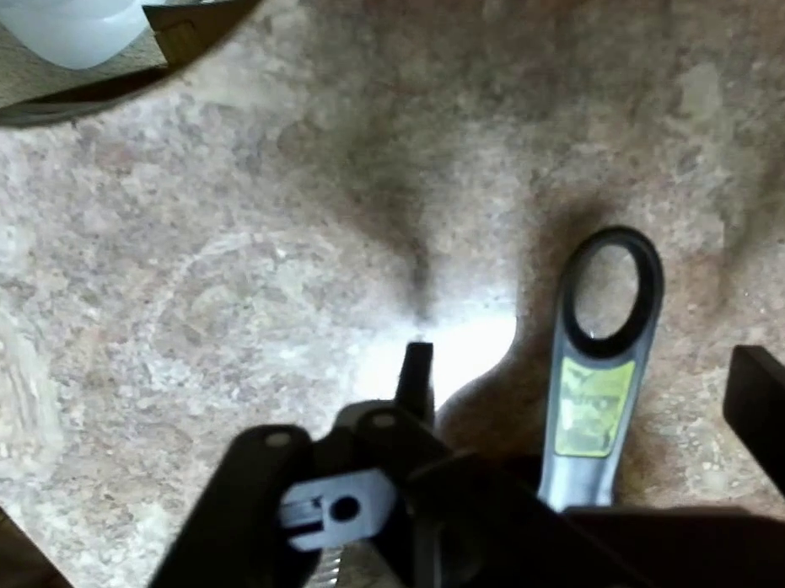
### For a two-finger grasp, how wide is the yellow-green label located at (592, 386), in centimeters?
1.5cm

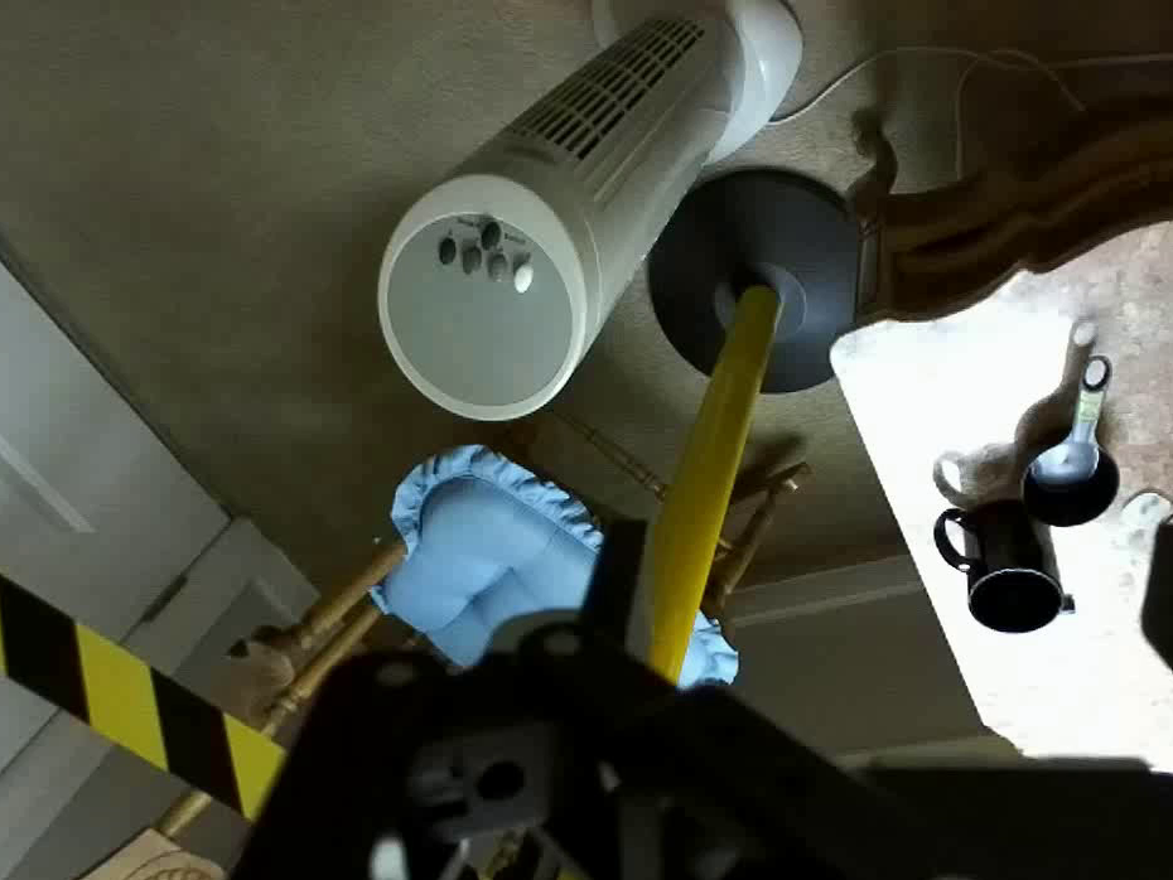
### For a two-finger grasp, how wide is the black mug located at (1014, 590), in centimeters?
8.2cm

